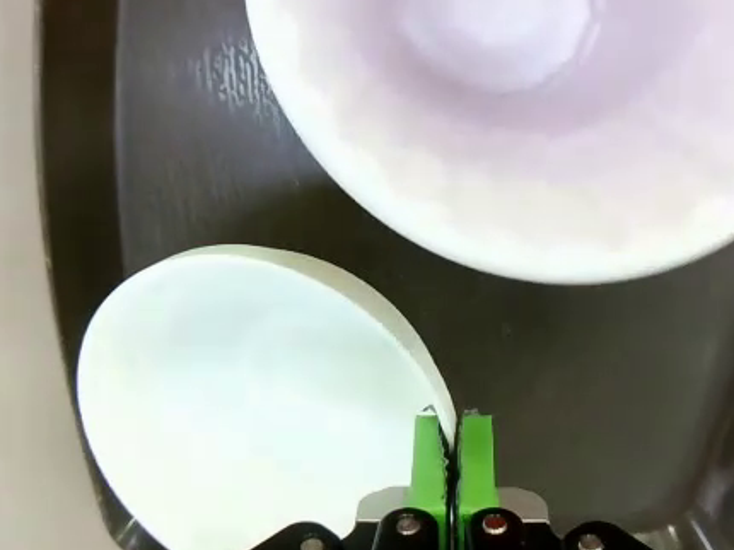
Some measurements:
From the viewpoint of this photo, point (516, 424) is 23.4 cm away.
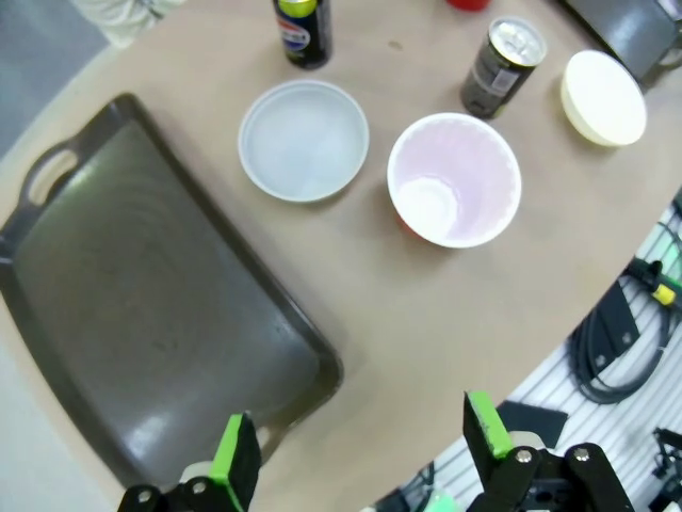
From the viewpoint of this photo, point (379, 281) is 35.8 cm away.
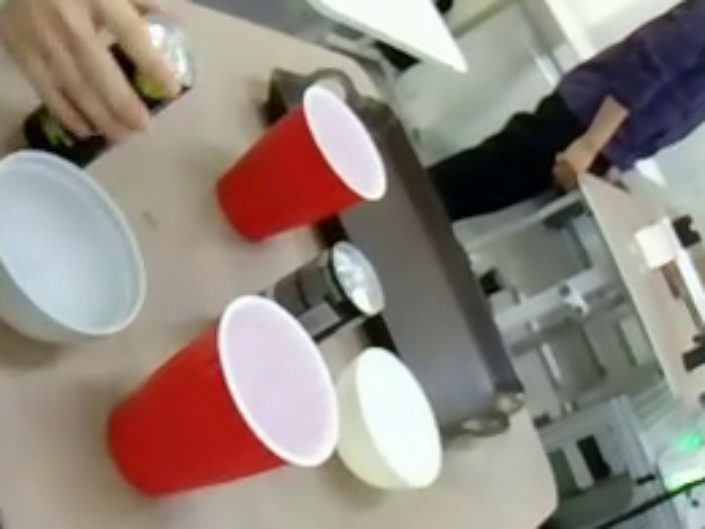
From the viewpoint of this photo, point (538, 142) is 278.0 cm away.
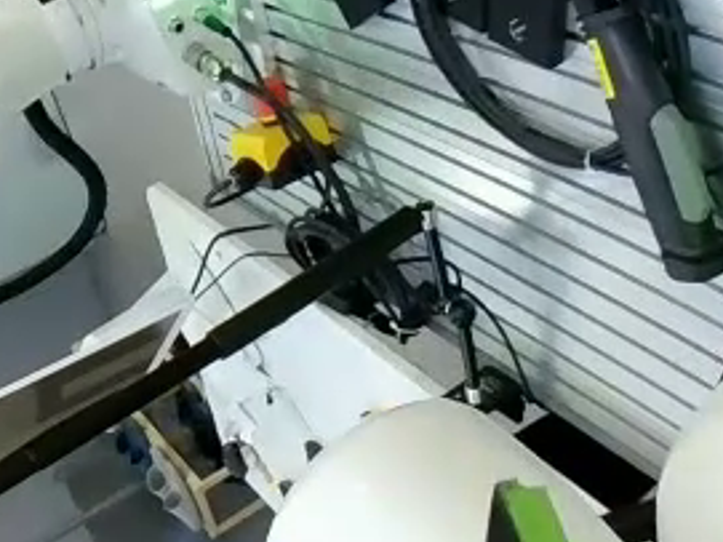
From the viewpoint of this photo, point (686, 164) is 56.9 cm away.
